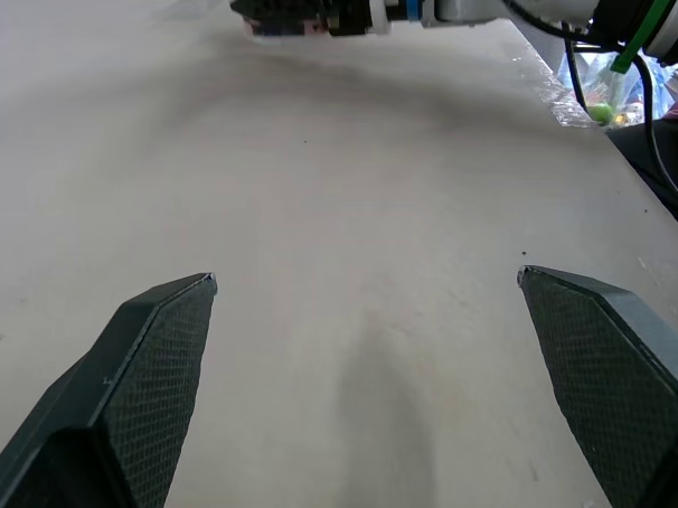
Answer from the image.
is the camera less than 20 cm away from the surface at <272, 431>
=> yes
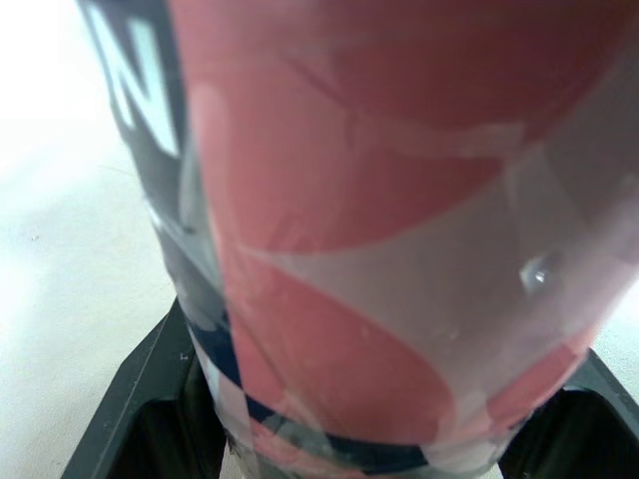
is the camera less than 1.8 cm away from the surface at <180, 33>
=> no
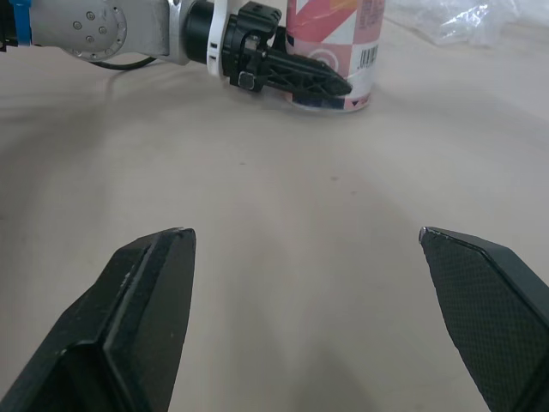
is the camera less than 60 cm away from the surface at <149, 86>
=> yes
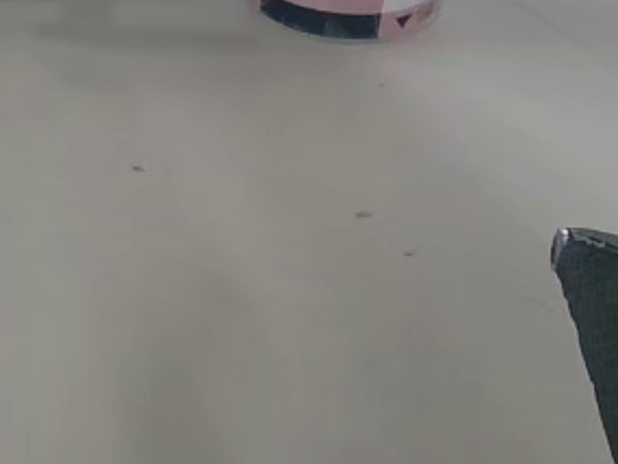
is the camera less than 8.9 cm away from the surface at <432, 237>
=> no
